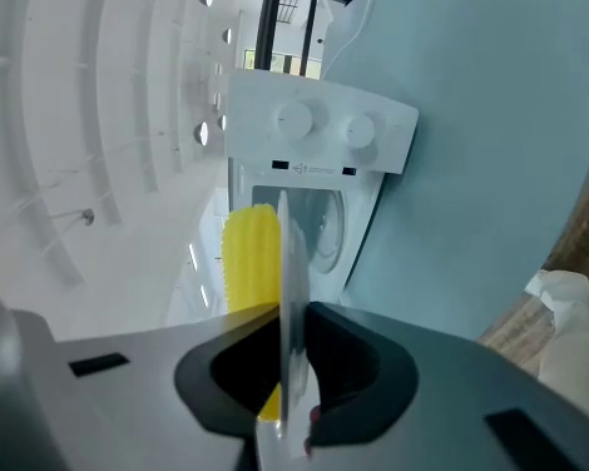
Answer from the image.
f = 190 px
the point at (411,172)-the microwave at pixel (326,132) closer to camera: microwave at pixel (326,132)
closer to viewer the corn at pixel (250,258) vs the point at (424,204): corn at pixel (250,258)
nearer to lens (the point at (356,93) / the point at (229,249)): point at (229,249)
the point at (446,271) z-depth (centimeters): 19.2
the corn at pixel (250,258) → the microwave at pixel (326,132) length (centimeters): 16.1
the point at (321,103) depth value (centimeters): 16.6
measured depth of the point at (162,102) (centimeters): 319.1
